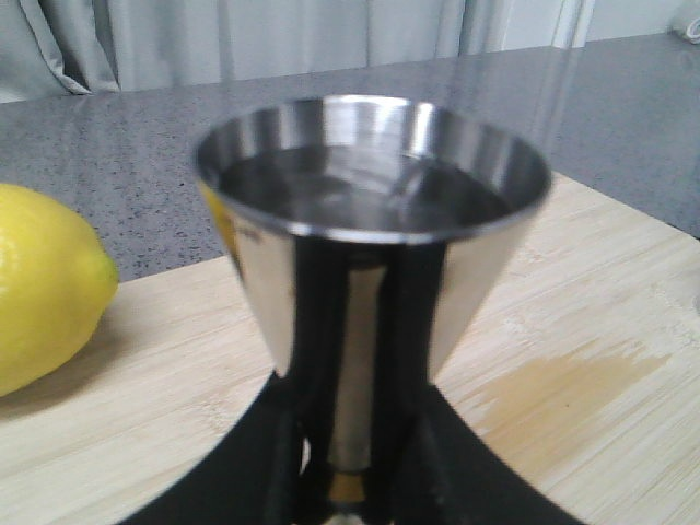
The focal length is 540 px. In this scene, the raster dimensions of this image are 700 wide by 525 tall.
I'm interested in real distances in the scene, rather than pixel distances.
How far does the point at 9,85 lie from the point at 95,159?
152 mm

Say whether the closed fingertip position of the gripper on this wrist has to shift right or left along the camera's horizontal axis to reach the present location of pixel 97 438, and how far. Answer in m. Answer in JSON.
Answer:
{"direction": "left", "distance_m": 0.077}

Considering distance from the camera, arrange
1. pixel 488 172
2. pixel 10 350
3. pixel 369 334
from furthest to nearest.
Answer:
pixel 10 350 > pixel 488 172 > pixel 369 334

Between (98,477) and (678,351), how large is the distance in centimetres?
21.7

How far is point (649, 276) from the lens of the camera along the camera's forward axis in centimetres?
27.0

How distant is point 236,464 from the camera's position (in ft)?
0.229

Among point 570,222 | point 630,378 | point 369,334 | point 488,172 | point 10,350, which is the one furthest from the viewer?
point 570,222

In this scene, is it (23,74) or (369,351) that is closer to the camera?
(369,351)

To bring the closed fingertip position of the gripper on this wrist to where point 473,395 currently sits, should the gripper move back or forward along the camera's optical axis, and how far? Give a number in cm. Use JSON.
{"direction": "forward", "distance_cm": 7.9}

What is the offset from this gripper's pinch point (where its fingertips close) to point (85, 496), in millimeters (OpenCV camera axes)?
(-73, 38, 35)

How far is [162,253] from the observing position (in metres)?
0.287

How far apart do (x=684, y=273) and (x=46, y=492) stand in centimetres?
28.5

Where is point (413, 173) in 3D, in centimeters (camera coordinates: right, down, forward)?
(1.2, -1.2, 9.8)

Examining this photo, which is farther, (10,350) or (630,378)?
(630,378)

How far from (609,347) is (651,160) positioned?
29.7 cm

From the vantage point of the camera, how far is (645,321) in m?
0.238

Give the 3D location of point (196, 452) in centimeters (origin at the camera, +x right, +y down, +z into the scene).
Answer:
(-4.7, 6.5, 16.6)

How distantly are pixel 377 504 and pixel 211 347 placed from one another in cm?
14.3

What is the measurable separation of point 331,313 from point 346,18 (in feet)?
1.985

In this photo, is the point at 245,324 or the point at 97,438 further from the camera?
the point at 245,324

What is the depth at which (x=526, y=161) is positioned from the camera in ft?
0.286

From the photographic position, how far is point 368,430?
8.0 centimetres

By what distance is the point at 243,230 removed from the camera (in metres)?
0.061

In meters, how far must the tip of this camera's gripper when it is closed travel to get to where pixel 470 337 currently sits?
0.116

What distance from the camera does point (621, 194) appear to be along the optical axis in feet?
1.287

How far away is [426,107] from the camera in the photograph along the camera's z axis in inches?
3.87

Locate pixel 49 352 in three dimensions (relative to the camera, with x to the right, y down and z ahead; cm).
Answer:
(-9.0, 3.4, 16.2)
